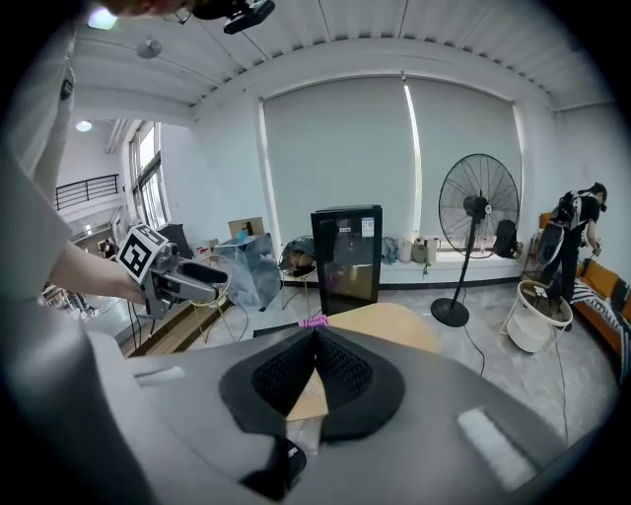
**Give the 3D distance separating the spot at (349,173) and the spot at (355,154). (in meters)**
0.21 m

**How far is the spot at (349,173) from me, looking through this camera in meters?**
1.47 m

**What depth would a depth sensor at the camera report for the spot at (316,230) in meters?**
0.83 m

**Distance of the spot at (355,154) from camera < 0.6 m? (yes/no)**
No

**Estimate the distance from the camera to the spot at (248,239). (in meters)**
1.58 m

**What depth does the camera see the spot at (278,256) at in meters?**
1.93 m

**what's the real distance the spot at (278,256) to the spot at (414,167)
(in meters)**
1.92 m

**What distance is the spot at (414,167) from the camera at in meters?**
1.29 m

